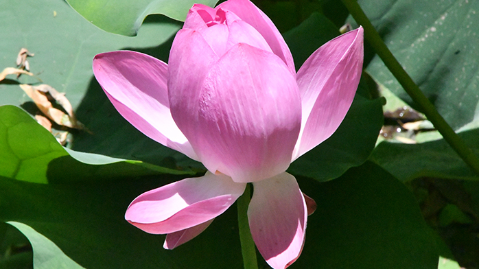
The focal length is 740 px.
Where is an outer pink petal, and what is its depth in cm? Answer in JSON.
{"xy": [247, 115], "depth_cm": 43.1}
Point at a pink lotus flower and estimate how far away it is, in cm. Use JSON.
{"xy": [233, 121], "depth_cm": 43.3}
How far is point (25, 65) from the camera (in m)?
0.672
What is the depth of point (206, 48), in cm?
43.6
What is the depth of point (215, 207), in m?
0.440
